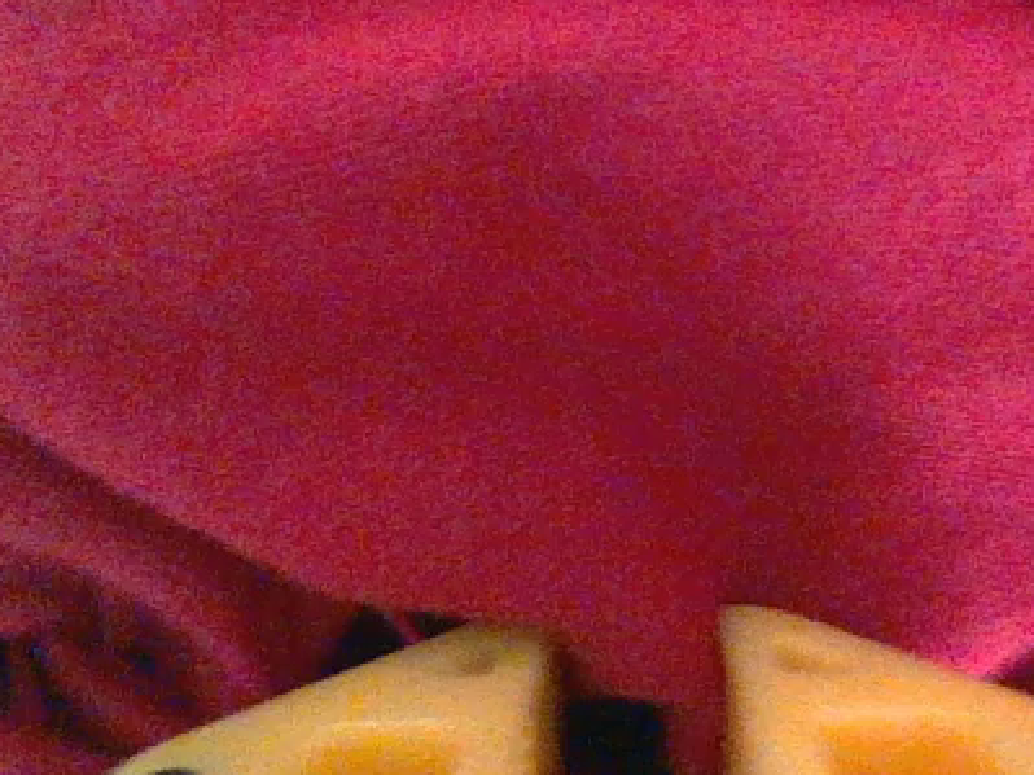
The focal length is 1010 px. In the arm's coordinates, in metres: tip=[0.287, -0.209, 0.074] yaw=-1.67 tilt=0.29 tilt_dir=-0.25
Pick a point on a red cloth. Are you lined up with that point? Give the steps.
Red cloth: at (483, 138)
Going straight down, the gripper lands at: (639, 651)
Error right in the image ≈ -0.013 m
Error up in the image ≈ 0.047 m
Image right, in the arm's axes = (cos(yaw), sin(yaw)) = (cos(-1.67), sin(-1.67)) = (-0.099, -0.995)
Image up, in the arm's axes = (-sin(yaw), cos(yaw)) = (0.995, -0.099)
Move = error right * image right + error up * image up = -0.013 * (-0.099, -0.995) + 0.047 * (0.995, -0.099) = (0.048, 0.008) m
Goal = tip + move = (0.287, -0.209) + (0.048, 0.008) = (0.335, -0.201) m
Distance to move = sqrt(0.048^2 + 0.008^2) = 0.049 m
Lined up (within 0.02 m)? 0.049 >= 0.02, so no
